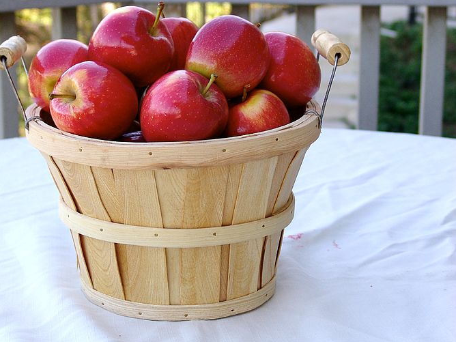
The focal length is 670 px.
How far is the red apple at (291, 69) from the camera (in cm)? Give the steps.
Endpoints: (291, 34), (291, 107)
Physical size ~ 8.8 cm
Size in pixels = 107 - 34 = 73 px
Distance = focal length * physical size / size in pixels = 670 * 8.8 / 73 = 80.8 cm
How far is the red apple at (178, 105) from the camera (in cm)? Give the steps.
Endpoints: (140, 105), (228, 105)
Physical size ~ 9.2 cm
Size in pixels = 228 - 140 = 88 px
Distance = focal length * physical size / size in pixels = 670 * 9.2 / 88 = 70.0 cm
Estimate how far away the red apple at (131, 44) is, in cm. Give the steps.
Endpoints: (88, 44), (173, 44)
Physical size ~ 9.8 cm
Size in pixels = 173 - 88 = 85 px
Distance = focal length * physical size / size in pixels = 670 * 9.8 / 85 = 77.2 cm
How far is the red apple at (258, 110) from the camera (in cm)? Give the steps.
Endpoints: (226, 128), (289, 114)
Physical size ~ 7.2 cm
Size in pixels = sqrt((289 - 226)**2 + (128 - 114)**2) = 65 px
Distance = focal length * physical size / size in pixels = 670 * 7.2 / 65 = 74.2 cm
